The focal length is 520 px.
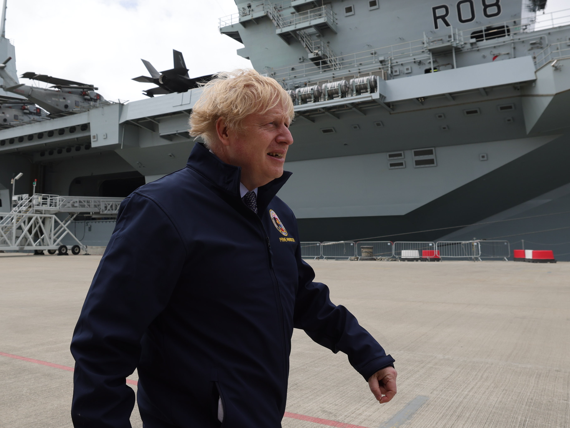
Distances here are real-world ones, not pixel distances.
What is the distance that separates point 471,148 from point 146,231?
17.2 meters

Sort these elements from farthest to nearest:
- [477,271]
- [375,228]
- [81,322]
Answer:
[375,228] > [477,271] > [81,322]

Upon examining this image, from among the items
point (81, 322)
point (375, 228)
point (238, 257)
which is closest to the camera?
point (81, 322)

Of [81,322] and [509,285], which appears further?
[509,285]

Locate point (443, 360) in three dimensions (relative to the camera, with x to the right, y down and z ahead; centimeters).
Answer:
(128, 118, 470)

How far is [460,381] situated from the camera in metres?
4.09

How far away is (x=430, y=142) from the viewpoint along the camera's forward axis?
57.9 ft

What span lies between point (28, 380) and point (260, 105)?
338 centimetres

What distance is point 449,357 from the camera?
15.8 feet

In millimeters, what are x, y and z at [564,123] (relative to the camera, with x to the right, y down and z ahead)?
(7746, -2624, 15332)

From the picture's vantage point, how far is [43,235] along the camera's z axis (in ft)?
74.9

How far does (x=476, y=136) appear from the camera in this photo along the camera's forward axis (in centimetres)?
1689

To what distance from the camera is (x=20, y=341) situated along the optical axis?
5161mm

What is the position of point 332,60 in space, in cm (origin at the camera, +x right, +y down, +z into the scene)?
(179, -605, 2004)

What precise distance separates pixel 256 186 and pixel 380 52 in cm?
1908

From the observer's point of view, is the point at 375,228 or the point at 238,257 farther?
the point at 375,228

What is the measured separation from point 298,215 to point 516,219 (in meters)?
7.21

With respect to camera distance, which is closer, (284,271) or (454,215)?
(284,271)

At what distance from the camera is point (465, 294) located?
8803 millimetres

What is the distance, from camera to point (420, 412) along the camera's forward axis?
11.4 ft

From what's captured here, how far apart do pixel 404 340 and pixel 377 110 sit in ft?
42.1

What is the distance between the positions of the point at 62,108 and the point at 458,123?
741 inches

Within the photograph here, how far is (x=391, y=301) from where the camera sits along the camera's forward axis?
8176 mm
